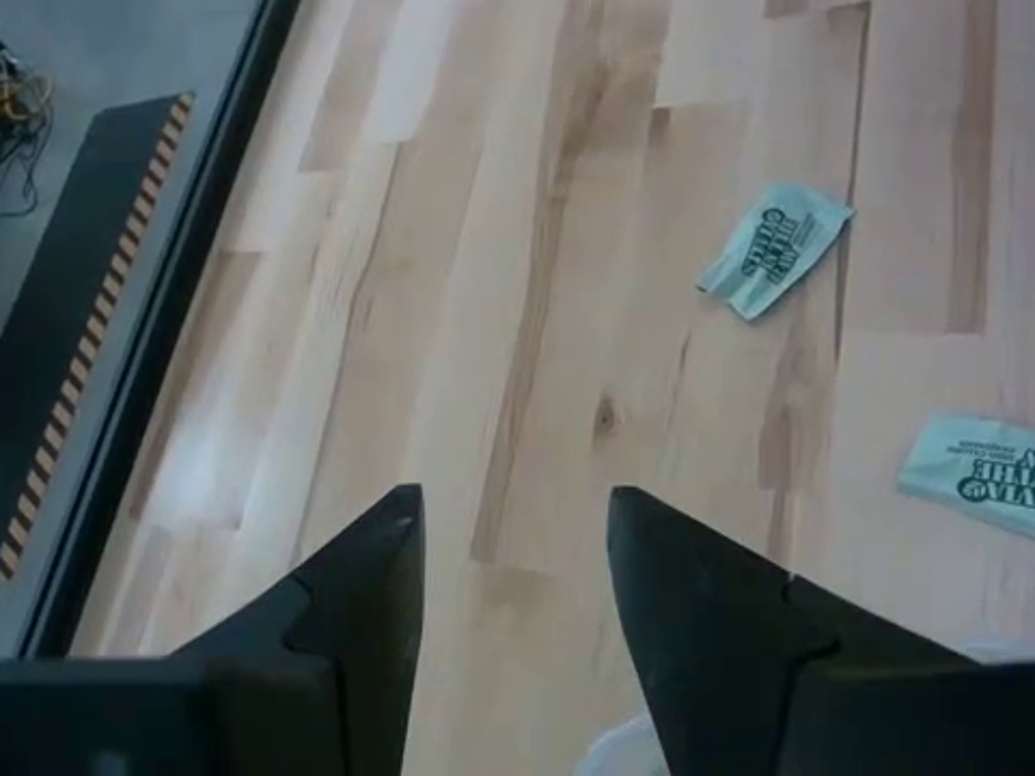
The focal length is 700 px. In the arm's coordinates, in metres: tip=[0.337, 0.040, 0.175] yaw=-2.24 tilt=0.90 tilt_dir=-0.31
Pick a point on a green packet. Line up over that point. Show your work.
Green packet: pixel (785, 233)
Spot straight below the gripper: (681, 649)
Gap right in the image ≈ 0.065 m
Gap up in the image ≈ 0.148 m
Image right, in the arm's axes = (cos(yaw), sin(yaw)) = (cos(-2.24), sin(-2.24)) = (-0.620, -0.784)
Image up, in the arm's axes = (-sin(yaw), cos(yaw)) = (0.784, -0.620)
Move = gap right · image right + gap up · image up = 0.065 · (-0.620, -0.784) + 0.148 · (0.784, -0.620) = (0.076, -0.143) m
New position = tip + move = (0.337, 0.040) + (0.076, -0.143) = (0.413, -0.103) m
Length of the move = √(0.076² + (-0.143)²) = 0.162 m
Lined up already (within 0.02 m)? 0.162 ≥ 0.02, so no
